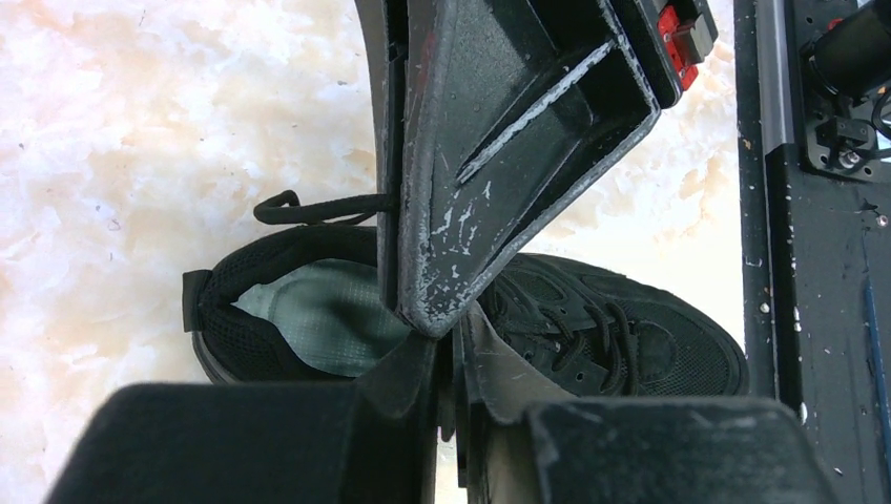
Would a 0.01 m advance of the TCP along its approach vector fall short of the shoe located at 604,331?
Yep.
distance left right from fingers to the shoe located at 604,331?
0.068 m right.
